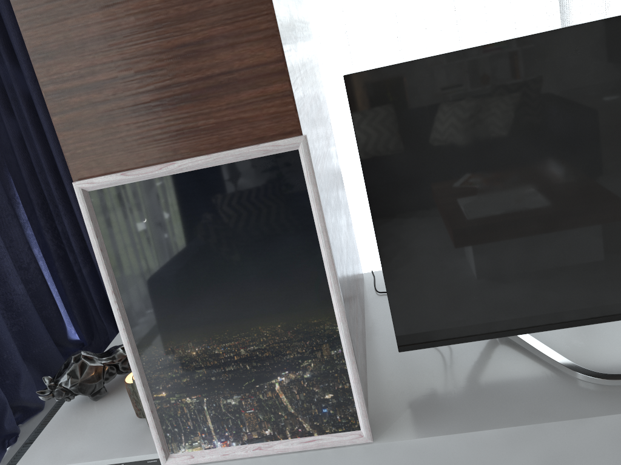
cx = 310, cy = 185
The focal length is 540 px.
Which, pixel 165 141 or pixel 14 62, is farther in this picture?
pixel 14 62

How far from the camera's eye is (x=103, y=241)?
115cm

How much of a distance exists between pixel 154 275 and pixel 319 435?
0.52m

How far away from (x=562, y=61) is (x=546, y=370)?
0.73 meters

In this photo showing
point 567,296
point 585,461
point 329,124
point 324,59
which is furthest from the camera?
point 324,59

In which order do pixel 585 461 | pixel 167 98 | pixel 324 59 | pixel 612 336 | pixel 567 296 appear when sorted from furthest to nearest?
pixel 324 59
pixel 612 336
pixel 567 296
pixel 585 461
pixel 167 98

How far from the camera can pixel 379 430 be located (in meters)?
1.22

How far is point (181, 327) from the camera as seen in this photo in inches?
46.4

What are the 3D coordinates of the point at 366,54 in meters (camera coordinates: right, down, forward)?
(0.26, -0.60, 2.49)

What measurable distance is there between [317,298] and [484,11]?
176cm

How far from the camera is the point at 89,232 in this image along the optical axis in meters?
1.13

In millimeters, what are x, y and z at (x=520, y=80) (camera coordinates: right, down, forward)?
(448, -223, 1143)

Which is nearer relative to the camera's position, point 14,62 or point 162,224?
point 162,224

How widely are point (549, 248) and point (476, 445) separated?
47 centimetres

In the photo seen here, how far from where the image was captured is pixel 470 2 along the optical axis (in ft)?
7.89

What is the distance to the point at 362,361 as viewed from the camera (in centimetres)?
137

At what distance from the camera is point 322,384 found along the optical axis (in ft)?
3.87

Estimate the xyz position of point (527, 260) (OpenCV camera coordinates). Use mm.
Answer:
(508, 177, 1255)

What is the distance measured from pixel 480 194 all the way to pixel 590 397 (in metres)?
0.50

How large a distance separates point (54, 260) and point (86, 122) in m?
1.95

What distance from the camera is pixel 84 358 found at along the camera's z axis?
157cm

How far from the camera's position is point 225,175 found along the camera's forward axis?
1.09 meters

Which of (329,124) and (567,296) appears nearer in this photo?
(567,296)
